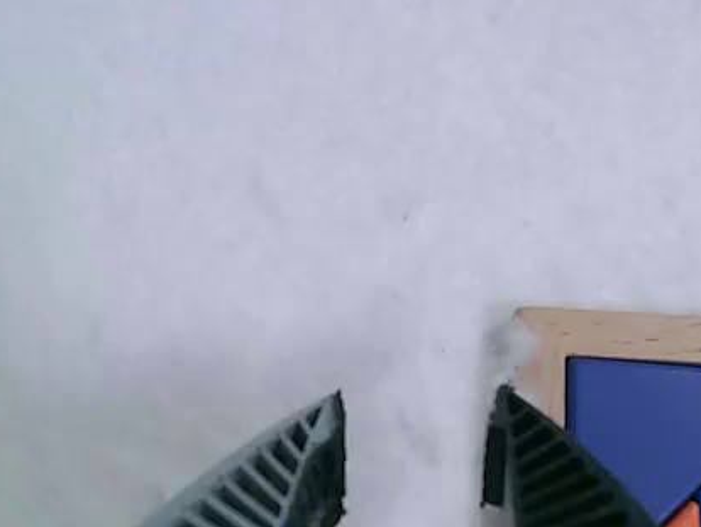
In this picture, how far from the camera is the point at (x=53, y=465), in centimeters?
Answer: 14.6 cm
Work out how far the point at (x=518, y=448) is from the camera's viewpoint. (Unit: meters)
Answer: 0.118 m
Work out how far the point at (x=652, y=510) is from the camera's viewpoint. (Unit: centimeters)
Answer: 13.2 cm
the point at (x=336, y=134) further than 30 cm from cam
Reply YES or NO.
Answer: NO
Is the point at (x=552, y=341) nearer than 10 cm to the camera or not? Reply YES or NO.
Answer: NO
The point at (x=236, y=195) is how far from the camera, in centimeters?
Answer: 16.0 cm
